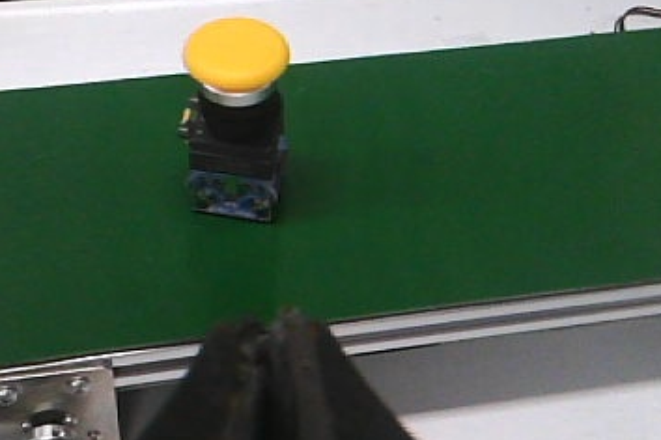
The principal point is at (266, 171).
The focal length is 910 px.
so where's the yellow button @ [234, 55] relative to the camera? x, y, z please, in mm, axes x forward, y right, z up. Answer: (310, -11, 40)
